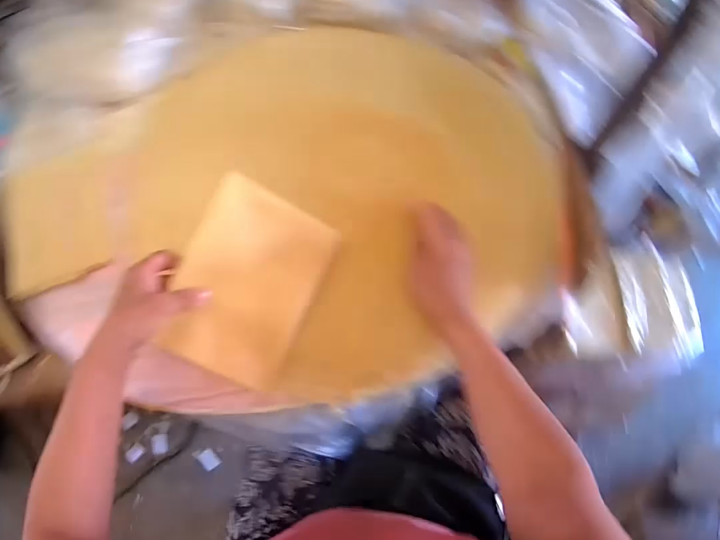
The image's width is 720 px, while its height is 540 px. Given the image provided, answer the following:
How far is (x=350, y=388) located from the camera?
45.3cm

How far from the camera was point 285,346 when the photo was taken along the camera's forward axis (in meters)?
0.418

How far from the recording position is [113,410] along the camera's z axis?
292 millimetres

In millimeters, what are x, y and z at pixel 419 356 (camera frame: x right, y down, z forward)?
(71, 99, 475)

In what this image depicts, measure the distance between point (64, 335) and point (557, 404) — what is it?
949 millimetres

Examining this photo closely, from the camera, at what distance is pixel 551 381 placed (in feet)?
2.520

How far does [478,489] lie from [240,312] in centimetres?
32.8

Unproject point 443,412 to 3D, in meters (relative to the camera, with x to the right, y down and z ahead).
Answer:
(0.113, 0.183, 0.511)

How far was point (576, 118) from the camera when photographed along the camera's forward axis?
556mm

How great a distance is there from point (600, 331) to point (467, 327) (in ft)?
1.305

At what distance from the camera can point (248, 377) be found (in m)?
0.408

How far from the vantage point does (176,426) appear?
2.780 ft

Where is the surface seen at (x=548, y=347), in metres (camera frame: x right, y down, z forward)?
(0.351, 0.136, 0.697)

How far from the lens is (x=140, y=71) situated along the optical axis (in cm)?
49.9

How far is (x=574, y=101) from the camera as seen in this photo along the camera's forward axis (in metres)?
0.568
